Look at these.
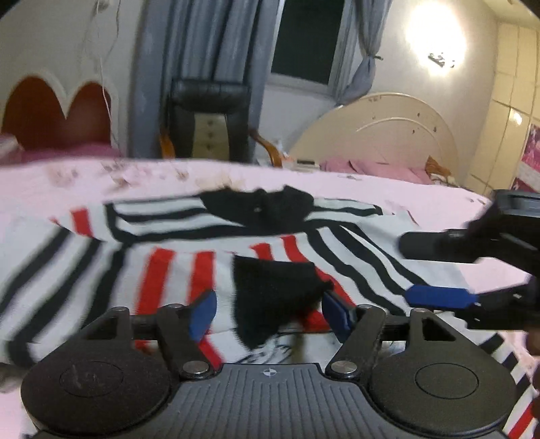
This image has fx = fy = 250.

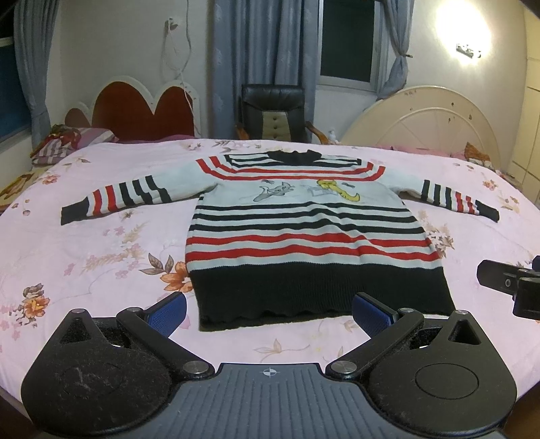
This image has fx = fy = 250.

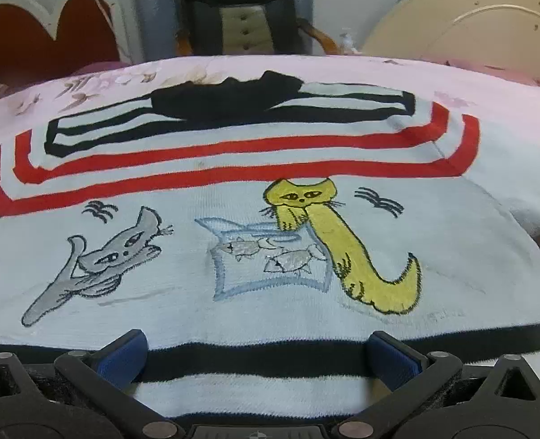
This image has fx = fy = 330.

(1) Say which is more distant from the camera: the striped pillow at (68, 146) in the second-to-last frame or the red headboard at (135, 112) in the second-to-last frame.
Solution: red headboard
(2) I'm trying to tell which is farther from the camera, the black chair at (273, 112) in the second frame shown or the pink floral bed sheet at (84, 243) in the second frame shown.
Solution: black chair
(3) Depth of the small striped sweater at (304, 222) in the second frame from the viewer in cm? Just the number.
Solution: 43.2
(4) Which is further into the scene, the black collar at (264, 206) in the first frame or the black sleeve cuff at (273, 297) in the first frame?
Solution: black collar
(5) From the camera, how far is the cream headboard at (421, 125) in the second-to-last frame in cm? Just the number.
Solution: 175.5
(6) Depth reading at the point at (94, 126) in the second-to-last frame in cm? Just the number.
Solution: 164.3
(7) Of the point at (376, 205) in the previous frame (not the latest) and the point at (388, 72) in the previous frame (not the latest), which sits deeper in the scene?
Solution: point at (388, 72) in the previous frame (not the latest)
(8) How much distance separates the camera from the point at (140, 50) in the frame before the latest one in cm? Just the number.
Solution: 138.8
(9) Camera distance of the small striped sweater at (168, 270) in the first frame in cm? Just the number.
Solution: 19.6
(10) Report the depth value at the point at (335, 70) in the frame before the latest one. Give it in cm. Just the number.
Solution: 165.9
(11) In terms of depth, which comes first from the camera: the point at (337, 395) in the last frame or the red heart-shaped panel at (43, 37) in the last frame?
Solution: point at (337, 395) in the last frame
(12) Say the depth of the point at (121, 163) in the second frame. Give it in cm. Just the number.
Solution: 63.8
